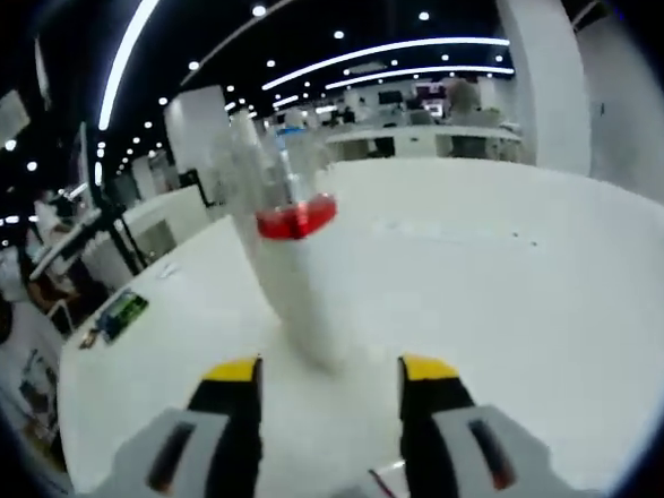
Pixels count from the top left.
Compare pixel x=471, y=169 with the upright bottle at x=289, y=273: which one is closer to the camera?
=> upright bottle at x=289, y=273
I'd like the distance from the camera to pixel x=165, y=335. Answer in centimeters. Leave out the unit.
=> 23.7
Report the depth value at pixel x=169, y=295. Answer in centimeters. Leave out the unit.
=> 32.0
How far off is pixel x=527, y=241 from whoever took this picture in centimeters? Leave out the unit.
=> 24.6
